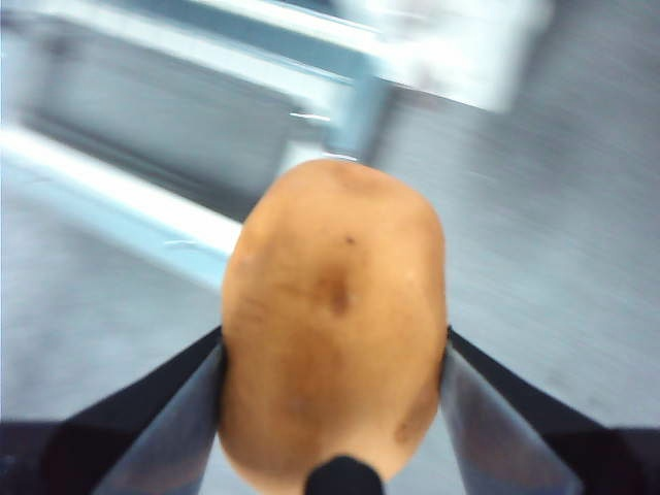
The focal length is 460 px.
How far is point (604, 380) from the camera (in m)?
0.272
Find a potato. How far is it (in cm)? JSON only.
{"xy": [335, 309], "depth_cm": 10.1}
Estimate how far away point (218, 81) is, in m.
0.331
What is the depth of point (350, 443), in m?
0.103
